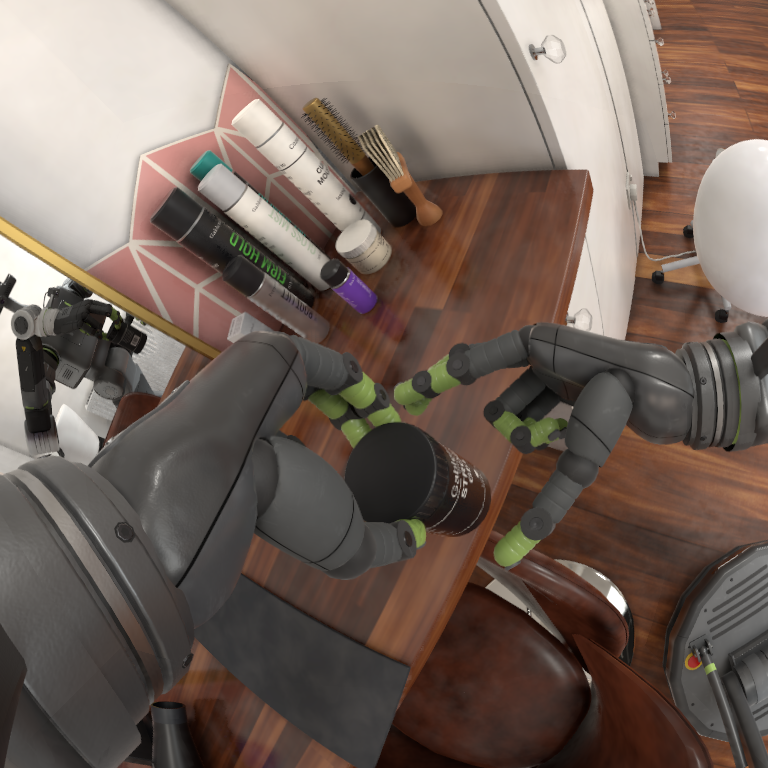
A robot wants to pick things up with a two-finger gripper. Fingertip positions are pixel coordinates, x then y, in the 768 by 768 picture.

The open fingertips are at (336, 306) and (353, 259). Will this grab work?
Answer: Yes

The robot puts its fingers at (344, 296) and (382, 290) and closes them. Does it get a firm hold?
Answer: No

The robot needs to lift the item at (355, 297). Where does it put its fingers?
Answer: [[329, 298], [358, 266]]

